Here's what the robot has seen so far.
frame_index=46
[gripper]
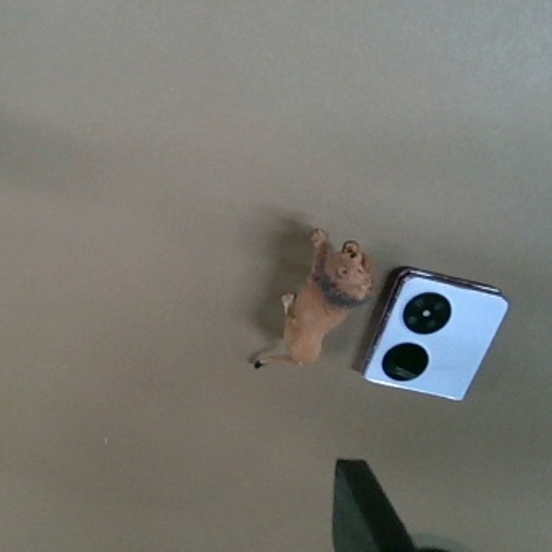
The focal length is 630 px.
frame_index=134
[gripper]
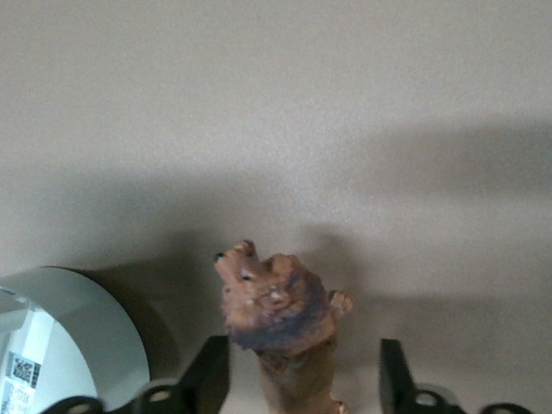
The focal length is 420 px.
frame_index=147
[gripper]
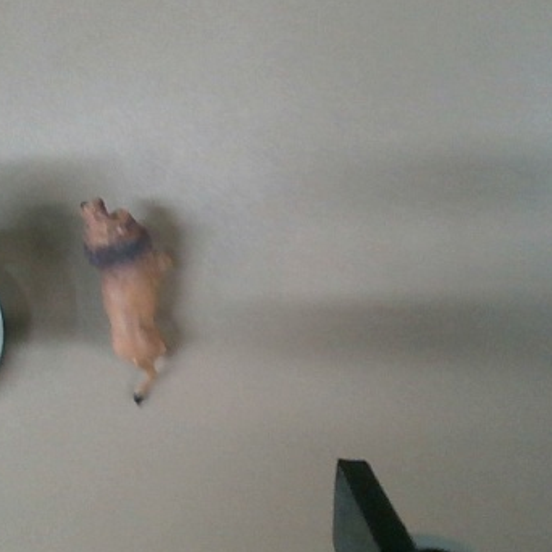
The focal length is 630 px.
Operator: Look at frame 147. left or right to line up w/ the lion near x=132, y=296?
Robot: left
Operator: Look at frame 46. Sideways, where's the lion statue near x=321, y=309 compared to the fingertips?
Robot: right: 0.089 metres
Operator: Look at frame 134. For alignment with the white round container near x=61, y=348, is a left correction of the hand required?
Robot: yes
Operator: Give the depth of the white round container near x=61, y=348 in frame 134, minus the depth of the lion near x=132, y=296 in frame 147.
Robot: -0.135 metres
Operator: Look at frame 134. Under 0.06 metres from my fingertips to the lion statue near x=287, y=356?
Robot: yes
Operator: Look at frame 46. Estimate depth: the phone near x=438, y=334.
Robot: ~0.420 metres
